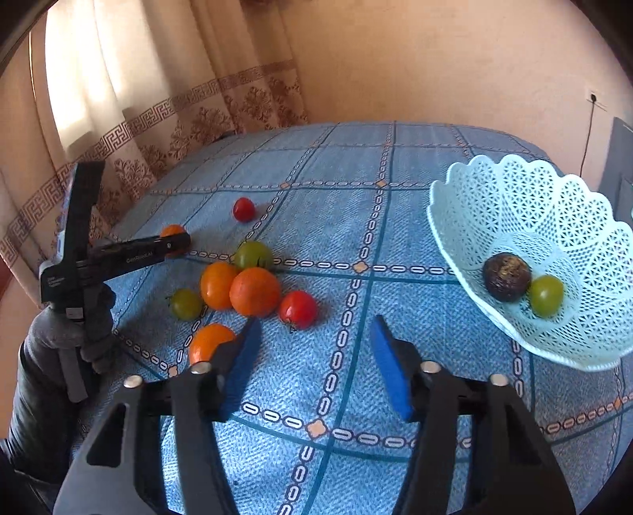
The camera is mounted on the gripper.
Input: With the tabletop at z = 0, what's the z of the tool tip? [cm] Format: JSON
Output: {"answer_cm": 3.9}
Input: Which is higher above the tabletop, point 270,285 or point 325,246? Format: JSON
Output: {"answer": "point 270,285"}
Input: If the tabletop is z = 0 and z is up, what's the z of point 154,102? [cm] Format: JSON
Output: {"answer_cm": 19.7}
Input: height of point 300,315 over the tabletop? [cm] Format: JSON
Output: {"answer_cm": 1.6}
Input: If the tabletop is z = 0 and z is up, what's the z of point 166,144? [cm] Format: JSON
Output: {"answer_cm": 7.1}
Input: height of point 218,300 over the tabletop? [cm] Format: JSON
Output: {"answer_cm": 1.8}
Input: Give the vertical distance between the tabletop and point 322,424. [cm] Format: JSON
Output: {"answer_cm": 0.0}
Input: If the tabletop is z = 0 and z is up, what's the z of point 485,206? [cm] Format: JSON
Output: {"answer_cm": 1.9}
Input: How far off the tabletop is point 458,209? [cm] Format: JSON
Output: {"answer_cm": 2.7}
